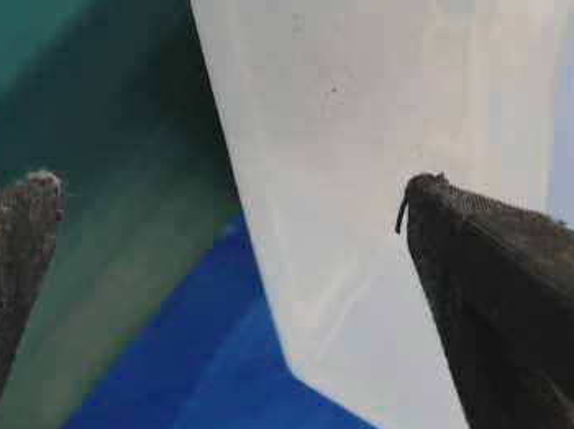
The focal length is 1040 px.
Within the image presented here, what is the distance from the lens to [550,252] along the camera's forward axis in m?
0.12

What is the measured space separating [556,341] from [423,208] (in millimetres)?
51

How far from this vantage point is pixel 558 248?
12.5 cm

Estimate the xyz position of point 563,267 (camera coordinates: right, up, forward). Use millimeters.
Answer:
(30, -6, 117)

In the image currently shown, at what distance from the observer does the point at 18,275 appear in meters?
0.15

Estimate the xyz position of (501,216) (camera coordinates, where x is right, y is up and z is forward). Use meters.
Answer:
(0.028, 0.000, 0.139)

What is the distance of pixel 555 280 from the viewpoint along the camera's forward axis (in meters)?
0.11

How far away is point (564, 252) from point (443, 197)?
3.1 cm

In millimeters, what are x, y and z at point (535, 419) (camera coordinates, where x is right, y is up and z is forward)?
(31, -25, 132)

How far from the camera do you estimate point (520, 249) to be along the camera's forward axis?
12.4 cm

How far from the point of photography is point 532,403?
0.13 metres

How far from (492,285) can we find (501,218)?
1.2 cm

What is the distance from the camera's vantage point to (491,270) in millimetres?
129

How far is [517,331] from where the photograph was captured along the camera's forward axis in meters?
0.12

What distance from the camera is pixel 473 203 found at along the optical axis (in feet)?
0.48
